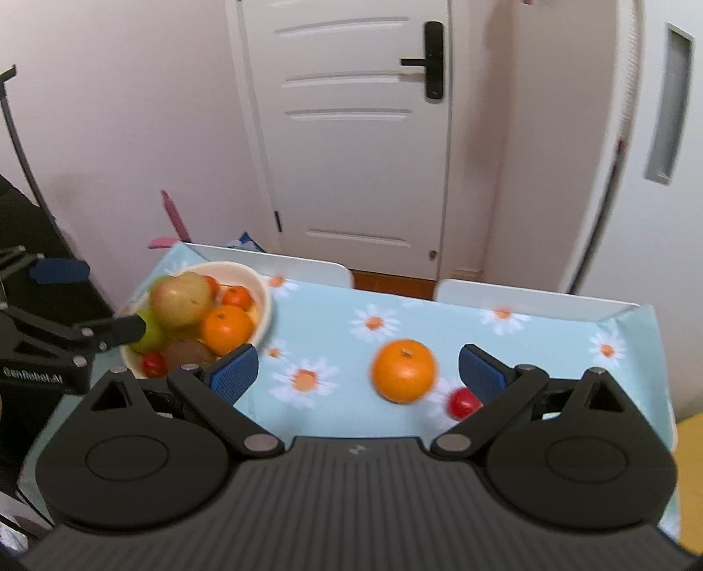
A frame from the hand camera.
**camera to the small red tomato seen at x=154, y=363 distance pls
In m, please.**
0.291 m

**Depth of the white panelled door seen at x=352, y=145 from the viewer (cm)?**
118.2 cm

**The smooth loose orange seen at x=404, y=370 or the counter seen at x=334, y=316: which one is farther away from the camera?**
the counter

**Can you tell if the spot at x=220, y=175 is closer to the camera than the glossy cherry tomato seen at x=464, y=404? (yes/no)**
no

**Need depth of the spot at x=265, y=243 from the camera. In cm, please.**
154.3 cm

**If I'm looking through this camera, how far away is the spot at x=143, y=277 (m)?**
0.852 m

